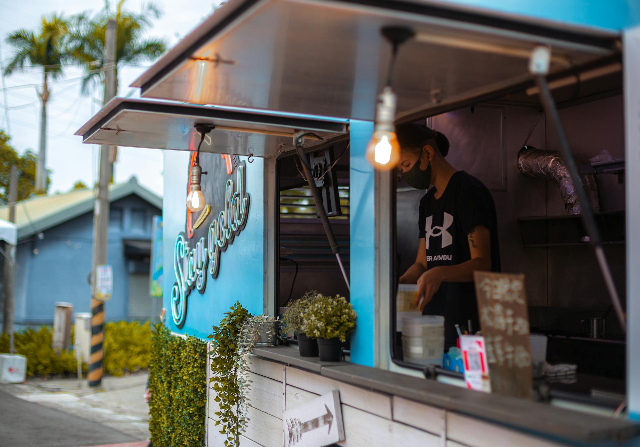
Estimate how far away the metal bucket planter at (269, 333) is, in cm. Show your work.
Edges: (267, 321), (267, 346)
Physical size ≈ 18.5 cm
Size in pixels = 346 - 321 = 25 px
Focal length ≈ 640 px
Depth = focal length · physical size / size in pixels = 640 · 18.5 / 25 = 473.6 cm
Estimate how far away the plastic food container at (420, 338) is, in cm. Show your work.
Edges: (423, 315), (423, 365)
Physical size ≈ 25.4 cm
Size in pixels = 365 - 315 = 50 px
Depth = focal length · physical size / size in pixels = 640 · 25.4 / 50 = 325.1 cm
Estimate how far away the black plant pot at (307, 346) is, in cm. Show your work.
Edges: (304, 333), (304, 357)
Physical size ≈ 14.2 cm
Size in pixels = 357 - 333 = 24 px
Depth = focal length · physical size / size in pixels = 640 · 14.2 / 24 = 378.7 cm
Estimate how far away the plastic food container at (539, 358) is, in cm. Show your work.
Edges: (538, 334), (538, 378)
Physical size ≈ 19.9 cm
Size in pixels = 378 - 334 = 44 px
Depth = focal length · physical size / size in pixels = 640 · 19.9 / 44 = 289.5 cm
